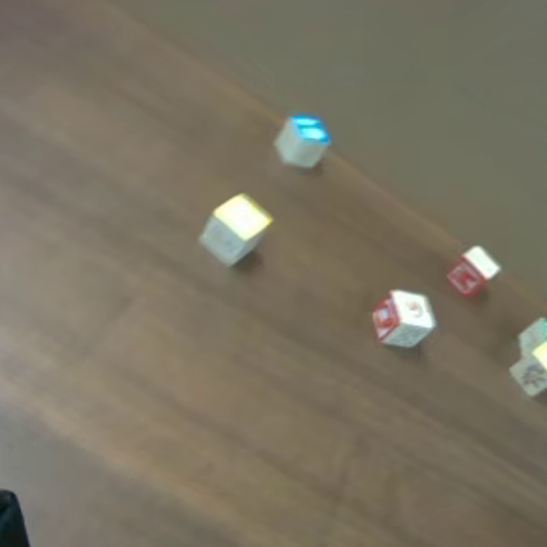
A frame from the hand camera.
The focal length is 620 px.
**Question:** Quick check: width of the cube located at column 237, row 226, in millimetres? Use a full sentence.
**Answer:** Measured across, the cube located at column 237, row 226 comes to 47 millimeters.

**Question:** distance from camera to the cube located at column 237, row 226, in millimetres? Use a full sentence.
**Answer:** The distance between the lens and the cube located at column 237, row 226 is 411 millimeters.

